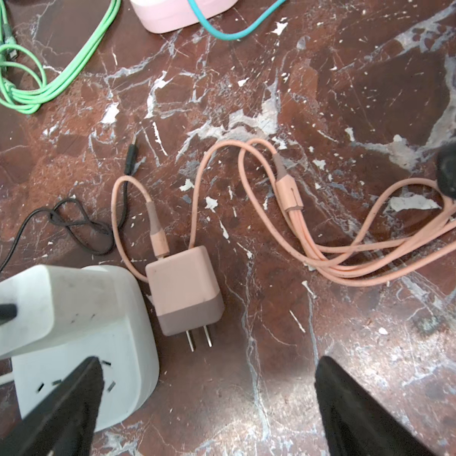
### Which edge of the image, left or right, should be trimmed inward to remove the plug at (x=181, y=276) while keeping the white charger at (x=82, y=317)?
right

### Someone behind the camera has a finger on the white charger. Should I tell them to slide it left or right to reach the plug?
right

